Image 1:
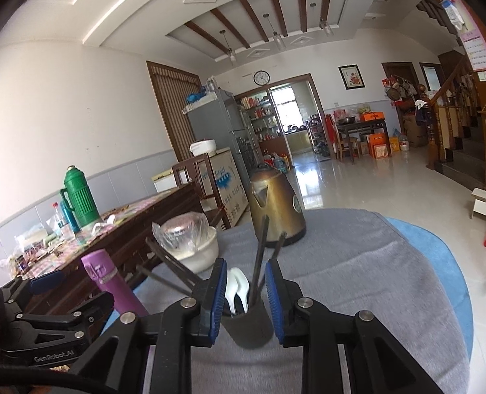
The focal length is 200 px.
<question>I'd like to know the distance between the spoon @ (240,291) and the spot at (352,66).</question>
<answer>5.12 metres</answer>
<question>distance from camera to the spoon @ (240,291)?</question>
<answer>0.30 metres</answer>
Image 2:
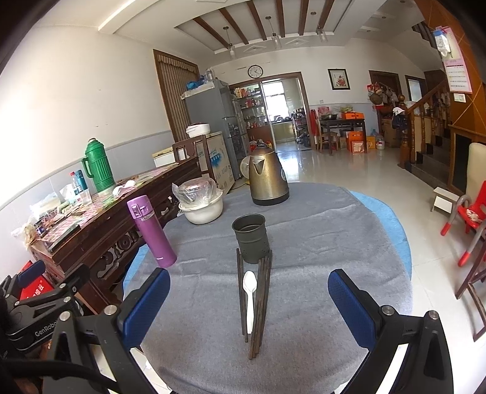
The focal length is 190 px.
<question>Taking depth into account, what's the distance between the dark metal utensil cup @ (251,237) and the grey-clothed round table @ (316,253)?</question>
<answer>0.17 metres</answer>
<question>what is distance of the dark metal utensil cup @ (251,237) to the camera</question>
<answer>0.43 metres</answer>
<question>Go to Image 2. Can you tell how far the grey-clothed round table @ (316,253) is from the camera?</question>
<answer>0.43 metres</answer>
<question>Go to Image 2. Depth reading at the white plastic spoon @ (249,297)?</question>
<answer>0.35 metres</answer>
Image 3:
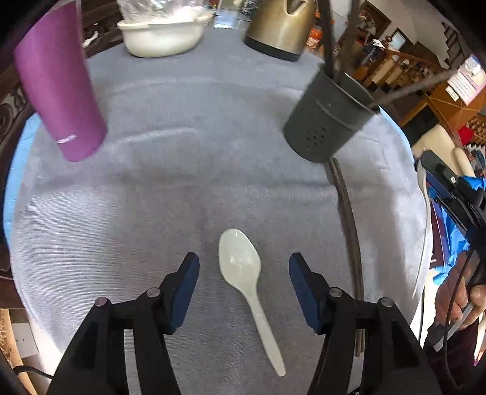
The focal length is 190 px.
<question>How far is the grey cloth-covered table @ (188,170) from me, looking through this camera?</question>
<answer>0.17 metres</answer>
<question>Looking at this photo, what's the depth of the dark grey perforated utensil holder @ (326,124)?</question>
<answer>0.16 metres</answer>
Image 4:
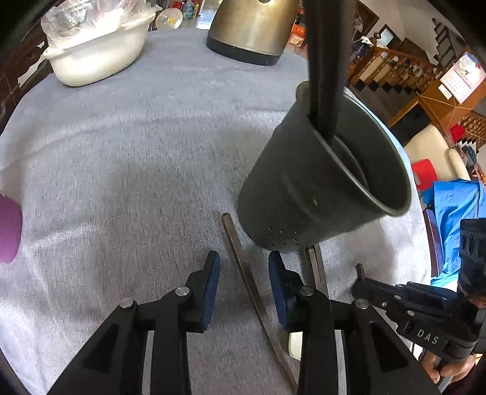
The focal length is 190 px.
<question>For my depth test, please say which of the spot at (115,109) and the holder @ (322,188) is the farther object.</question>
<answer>the spot at (115,109)</answer>
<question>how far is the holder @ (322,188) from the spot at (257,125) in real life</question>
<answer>0.15 metres</answer>
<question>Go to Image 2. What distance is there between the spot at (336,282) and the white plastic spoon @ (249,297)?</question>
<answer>0.30 metres</answer>
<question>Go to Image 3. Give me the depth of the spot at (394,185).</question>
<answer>0.27 metres</answer>
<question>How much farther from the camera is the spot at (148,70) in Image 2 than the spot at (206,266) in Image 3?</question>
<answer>1.94 metres</answer>
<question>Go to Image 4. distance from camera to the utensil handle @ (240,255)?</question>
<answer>0.13 metres</answer>
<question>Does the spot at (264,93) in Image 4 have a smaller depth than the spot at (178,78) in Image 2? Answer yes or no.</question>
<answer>yes</answer>
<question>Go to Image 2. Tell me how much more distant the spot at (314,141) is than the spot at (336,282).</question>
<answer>4.35 metres</answer>
